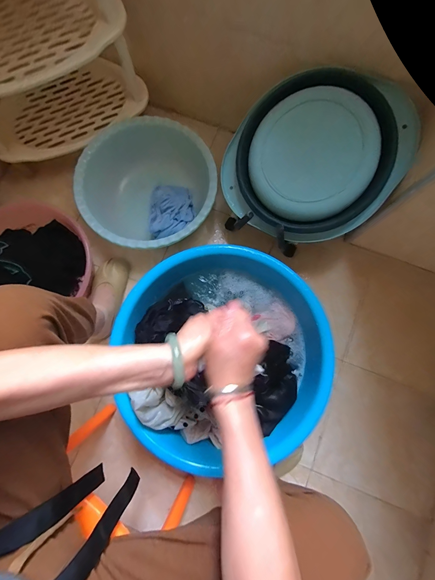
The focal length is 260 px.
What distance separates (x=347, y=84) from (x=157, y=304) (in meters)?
0.642

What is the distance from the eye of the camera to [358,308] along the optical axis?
0.752 meters

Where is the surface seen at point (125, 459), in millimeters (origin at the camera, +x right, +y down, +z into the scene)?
(-247, 457, 704)

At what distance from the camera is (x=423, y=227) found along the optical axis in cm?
60.3

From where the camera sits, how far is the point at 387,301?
29.11 inches

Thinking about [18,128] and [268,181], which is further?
[18,128]

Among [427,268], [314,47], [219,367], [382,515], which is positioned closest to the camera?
[219,367]

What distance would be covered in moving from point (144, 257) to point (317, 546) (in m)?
0.713

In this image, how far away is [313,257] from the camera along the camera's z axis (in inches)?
31.23

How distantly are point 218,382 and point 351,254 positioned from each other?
64.7 centimetres

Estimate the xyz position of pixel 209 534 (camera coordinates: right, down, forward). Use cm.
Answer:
(-1.0, 30.9, 33.2)

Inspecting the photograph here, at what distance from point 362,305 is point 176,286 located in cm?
53.0

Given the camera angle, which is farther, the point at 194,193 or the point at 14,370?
the point at 194,193

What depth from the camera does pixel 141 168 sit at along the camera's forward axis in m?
0.783

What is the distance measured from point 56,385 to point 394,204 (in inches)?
27.18

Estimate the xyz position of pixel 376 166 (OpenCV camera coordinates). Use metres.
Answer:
(0.332, -0.258, 0.547)

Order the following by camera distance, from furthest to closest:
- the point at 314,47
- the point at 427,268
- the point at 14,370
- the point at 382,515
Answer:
the point at 427,268, the point at 382,515, the point at 314,47, the point at 14,370

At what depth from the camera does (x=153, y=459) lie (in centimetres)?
70.5

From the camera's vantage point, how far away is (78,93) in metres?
0.797

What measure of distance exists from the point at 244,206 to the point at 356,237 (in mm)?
342

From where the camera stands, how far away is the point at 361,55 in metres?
0.580

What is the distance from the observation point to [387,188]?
56.2cm

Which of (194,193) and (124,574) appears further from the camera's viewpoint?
(194,193)
